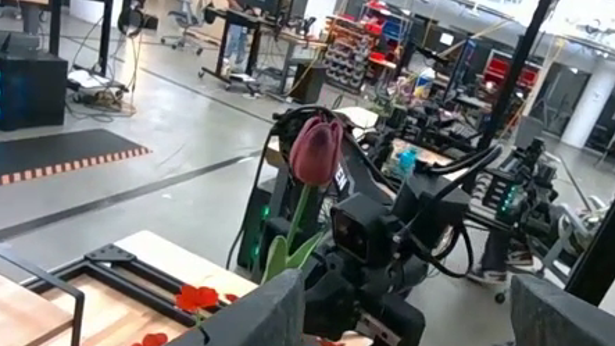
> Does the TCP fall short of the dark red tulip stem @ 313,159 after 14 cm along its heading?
Yes.
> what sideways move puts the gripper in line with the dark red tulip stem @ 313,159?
My estimate is 5.3 cm left.
